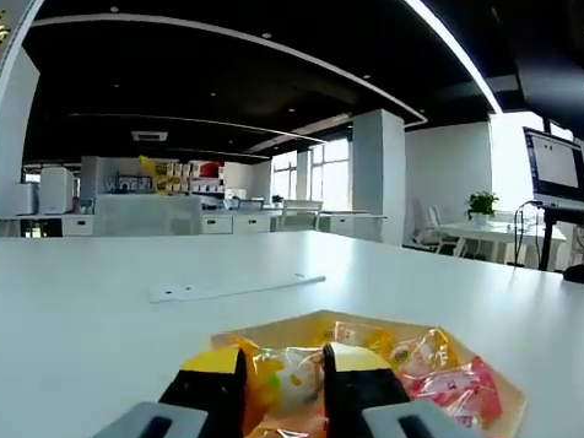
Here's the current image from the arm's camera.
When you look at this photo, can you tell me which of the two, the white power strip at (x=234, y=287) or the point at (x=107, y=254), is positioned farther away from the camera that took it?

the point at (x=107, y=254)

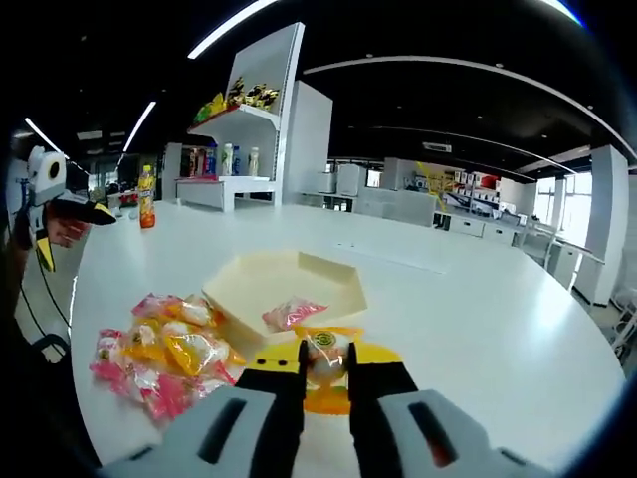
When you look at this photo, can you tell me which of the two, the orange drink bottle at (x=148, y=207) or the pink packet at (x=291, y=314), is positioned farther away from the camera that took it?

the orange drink bottle

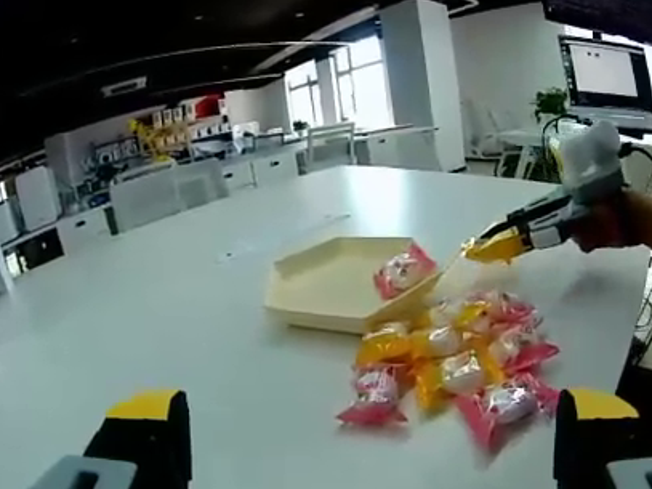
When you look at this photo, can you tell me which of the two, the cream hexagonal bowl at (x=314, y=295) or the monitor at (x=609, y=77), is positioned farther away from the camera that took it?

the monitor

